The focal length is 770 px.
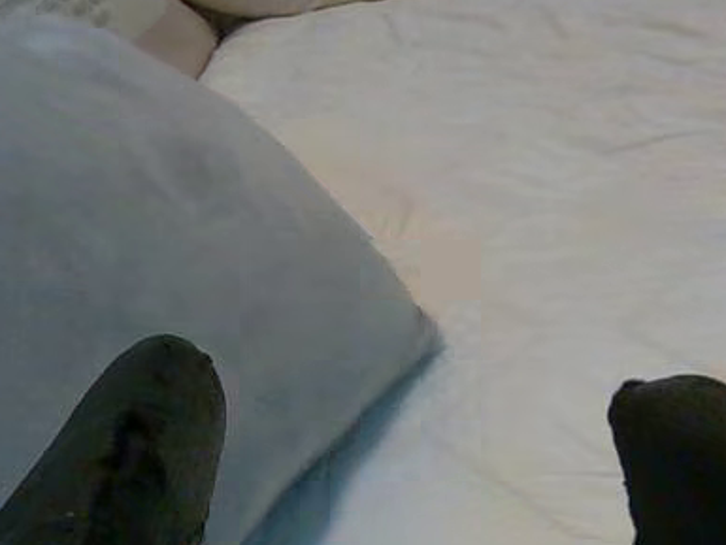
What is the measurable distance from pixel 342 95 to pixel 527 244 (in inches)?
14.09

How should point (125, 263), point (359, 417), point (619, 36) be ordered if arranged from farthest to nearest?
point (619, 36), point (359, 417), point (125, 263)

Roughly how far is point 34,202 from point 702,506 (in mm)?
223

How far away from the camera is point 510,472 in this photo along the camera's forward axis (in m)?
0.308

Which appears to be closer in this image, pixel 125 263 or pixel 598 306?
pixel 125 263

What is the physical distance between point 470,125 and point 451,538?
41.4 cm

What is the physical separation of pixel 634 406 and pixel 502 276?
34.2cm

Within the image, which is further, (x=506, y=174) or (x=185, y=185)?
(x=506, y=174)

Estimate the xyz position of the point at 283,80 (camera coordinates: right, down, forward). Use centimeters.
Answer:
(-8.5, -20.3, 83.2)

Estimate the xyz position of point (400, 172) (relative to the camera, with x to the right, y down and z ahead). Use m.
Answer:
(0.027, -0.074, 0.582)

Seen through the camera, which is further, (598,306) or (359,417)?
(598,306)

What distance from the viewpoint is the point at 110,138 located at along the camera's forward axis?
0.274 metres

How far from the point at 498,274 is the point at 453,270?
27 mm

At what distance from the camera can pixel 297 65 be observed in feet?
2.836

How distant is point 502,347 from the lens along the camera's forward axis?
14.89 inches

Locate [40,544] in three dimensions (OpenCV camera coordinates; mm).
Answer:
(-26, 21, 59)

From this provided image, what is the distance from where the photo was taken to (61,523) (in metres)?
0.061

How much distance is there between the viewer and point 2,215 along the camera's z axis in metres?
0.237

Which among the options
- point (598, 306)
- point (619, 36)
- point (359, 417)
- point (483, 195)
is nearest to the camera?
point (359, 417)

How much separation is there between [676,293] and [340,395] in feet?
0.623

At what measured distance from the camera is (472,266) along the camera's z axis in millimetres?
449

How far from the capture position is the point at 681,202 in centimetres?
46.8

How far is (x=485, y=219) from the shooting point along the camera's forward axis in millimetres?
496
